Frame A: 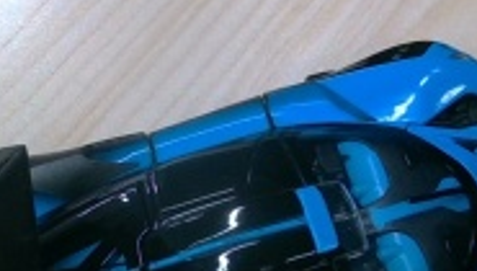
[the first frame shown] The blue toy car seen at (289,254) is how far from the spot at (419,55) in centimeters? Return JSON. {"answer_cm": 5.6}
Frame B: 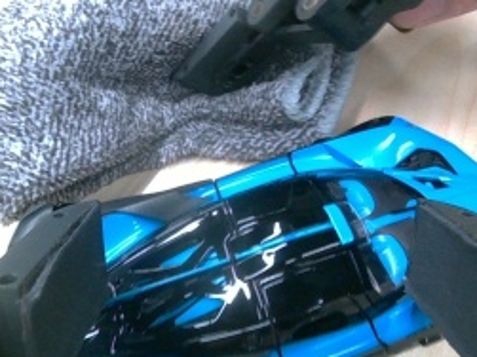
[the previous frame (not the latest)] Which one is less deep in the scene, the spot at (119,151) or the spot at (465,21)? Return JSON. {"answer": "spot at (119,151)"}
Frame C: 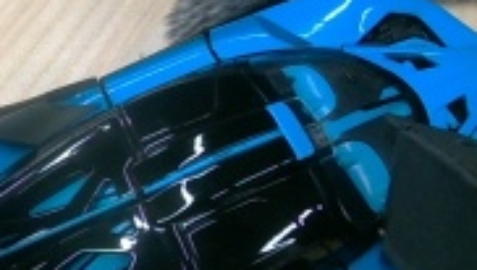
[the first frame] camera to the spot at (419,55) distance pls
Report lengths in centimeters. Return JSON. {"answer_cm": 11.5}
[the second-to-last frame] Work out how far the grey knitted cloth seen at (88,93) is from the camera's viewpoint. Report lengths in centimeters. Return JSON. {"answer_cm": 11.6}
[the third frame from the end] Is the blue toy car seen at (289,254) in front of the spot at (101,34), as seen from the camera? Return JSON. {"answer": true}
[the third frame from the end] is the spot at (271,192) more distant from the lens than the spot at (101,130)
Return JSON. {"answer": false}
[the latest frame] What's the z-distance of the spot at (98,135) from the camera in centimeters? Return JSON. {"answer_cm": 9.2}
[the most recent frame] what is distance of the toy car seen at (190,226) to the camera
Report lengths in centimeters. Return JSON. {"answer_cm": 8.7}
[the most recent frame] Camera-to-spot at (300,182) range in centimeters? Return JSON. {"answer_cm": 9.3}
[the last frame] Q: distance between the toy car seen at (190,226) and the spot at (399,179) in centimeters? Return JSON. {"answer_cm": 3.2}
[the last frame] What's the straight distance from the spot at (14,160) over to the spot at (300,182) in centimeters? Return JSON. {"answer_cm": 4.6}
